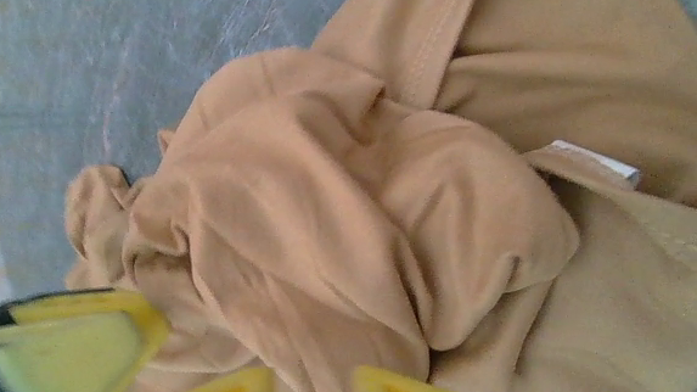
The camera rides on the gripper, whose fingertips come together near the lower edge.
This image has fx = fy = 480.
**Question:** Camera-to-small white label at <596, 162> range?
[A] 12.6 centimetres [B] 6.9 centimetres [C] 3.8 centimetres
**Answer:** A

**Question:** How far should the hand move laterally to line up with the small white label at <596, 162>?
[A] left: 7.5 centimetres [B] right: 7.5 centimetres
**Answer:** B

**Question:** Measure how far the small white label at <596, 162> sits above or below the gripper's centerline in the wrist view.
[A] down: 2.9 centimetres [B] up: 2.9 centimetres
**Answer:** B

